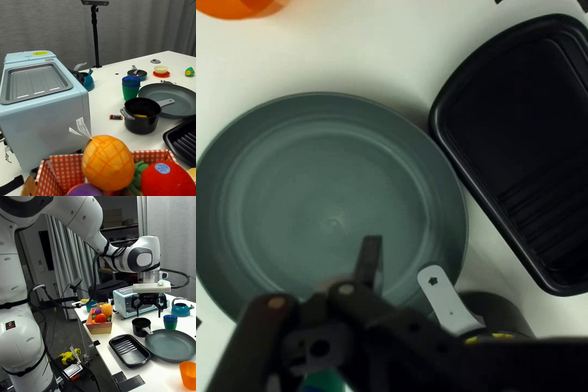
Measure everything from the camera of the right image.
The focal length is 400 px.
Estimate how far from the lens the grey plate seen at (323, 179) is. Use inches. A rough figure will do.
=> 15in.
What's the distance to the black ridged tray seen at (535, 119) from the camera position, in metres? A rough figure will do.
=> 0.36m.
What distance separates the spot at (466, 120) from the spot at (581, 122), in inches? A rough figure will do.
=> 4in.
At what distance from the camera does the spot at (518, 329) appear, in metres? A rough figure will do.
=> 0.36m.
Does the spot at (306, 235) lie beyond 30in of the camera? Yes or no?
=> No.
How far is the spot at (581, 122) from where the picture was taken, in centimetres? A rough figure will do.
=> 36cm.
